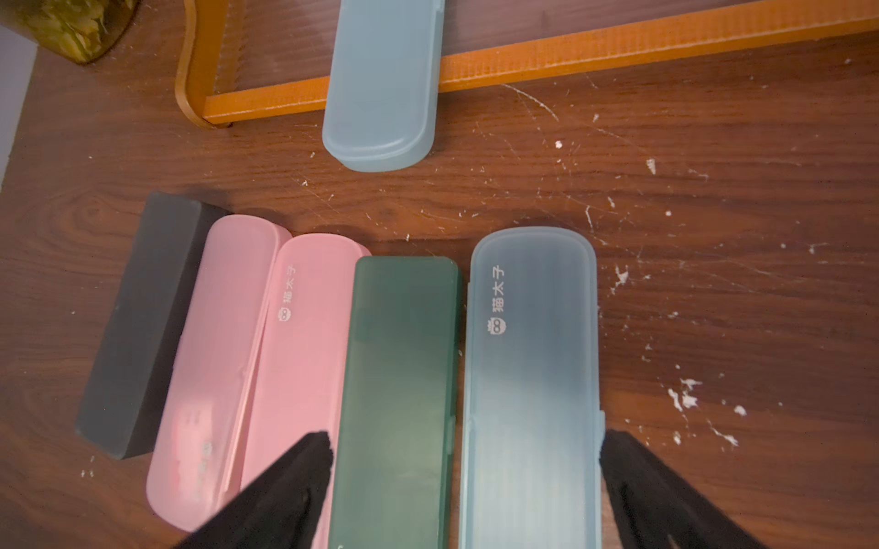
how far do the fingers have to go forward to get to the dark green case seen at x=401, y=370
About 83 millimeters.

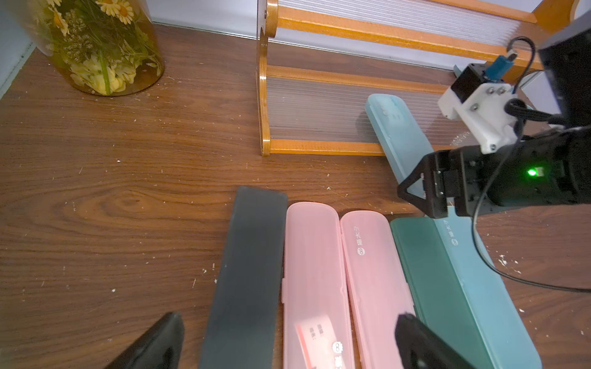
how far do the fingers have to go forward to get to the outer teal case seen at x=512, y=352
About 83 millimeters.

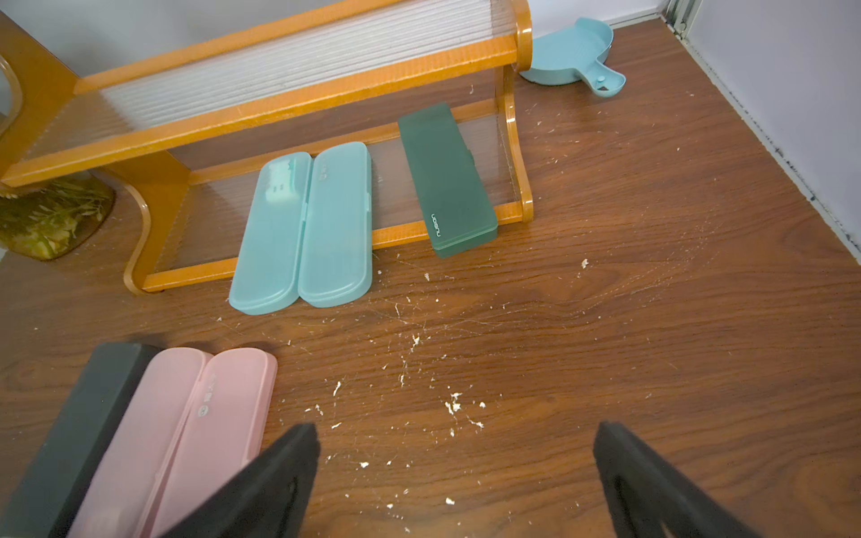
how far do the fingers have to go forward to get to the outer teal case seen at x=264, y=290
About 219 millimeters.

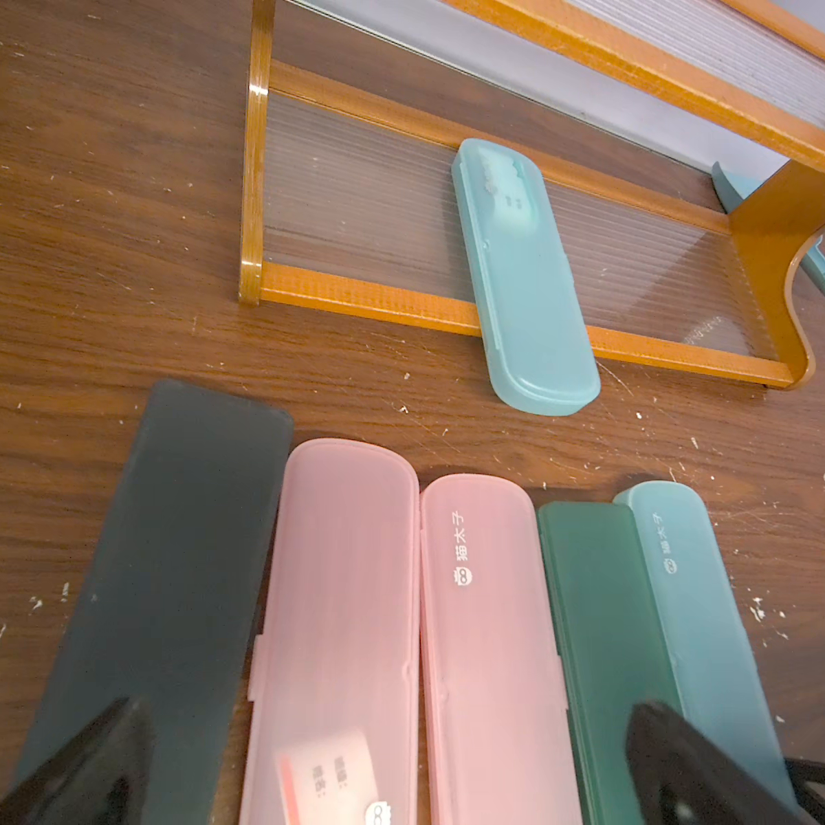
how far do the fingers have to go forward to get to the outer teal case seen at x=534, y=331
About 241 millimeters.

